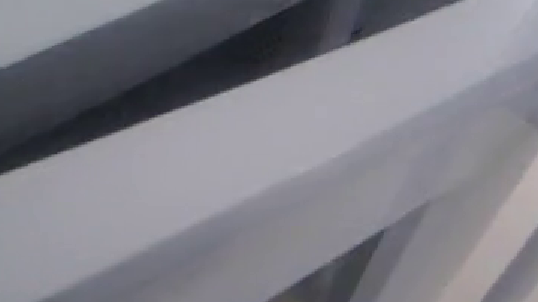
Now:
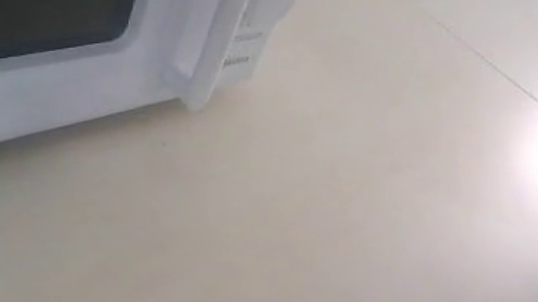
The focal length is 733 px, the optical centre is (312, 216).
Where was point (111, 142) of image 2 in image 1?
out of view
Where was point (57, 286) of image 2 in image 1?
out of view
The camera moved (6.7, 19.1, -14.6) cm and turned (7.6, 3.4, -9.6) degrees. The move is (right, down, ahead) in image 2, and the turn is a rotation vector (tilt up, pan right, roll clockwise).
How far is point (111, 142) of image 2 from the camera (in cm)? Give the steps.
Match in image 1: out of view, so can't triangulate
Depth ≈ 53.7 cm
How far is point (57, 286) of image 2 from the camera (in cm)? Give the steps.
Match in image 1: out of view, so can't triangulate
Depth ≈ 43.2 cm
